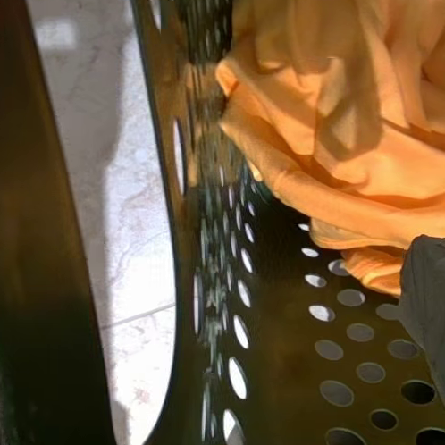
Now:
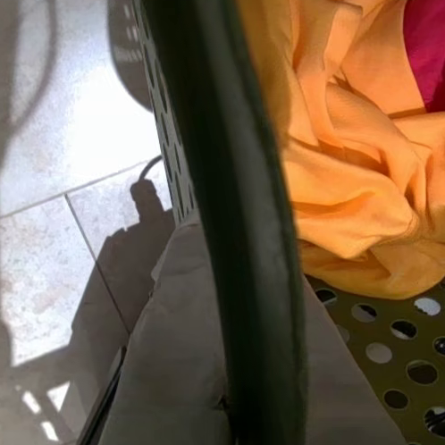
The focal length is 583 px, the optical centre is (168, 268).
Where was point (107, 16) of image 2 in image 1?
hidden
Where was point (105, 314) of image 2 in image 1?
hidden
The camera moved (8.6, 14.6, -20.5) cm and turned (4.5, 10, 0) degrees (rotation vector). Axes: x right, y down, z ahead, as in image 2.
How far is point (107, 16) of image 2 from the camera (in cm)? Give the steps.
Match in image 1: hidden, so can't triangulate
Depth: about 65.7 cm
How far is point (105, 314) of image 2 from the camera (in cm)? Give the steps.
Match in image 1: hidden, so can't triangulate
Depth: about 79.8 cm
